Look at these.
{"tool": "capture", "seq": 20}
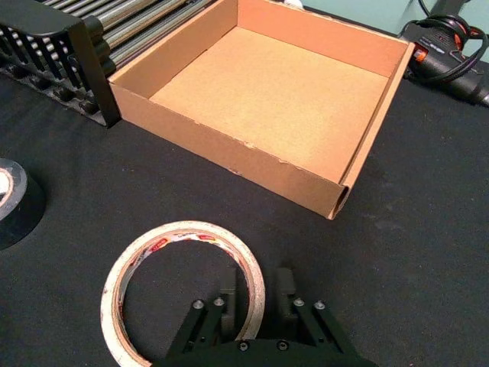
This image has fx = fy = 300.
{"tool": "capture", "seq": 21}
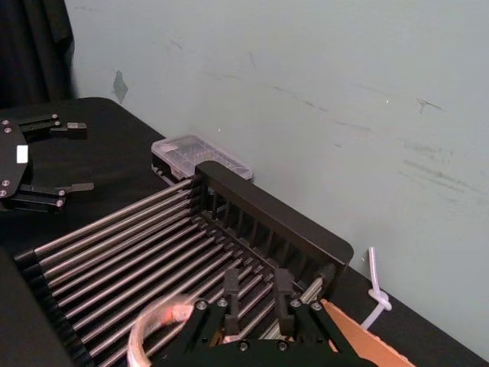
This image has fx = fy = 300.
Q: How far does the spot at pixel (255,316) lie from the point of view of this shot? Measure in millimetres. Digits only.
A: 313
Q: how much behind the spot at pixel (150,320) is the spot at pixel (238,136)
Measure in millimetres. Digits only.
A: 197
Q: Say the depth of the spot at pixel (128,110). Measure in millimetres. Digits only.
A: 738
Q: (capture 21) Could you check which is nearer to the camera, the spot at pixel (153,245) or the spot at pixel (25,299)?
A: spot at pixel (25,299)
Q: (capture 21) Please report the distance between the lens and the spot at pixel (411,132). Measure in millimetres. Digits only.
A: 294
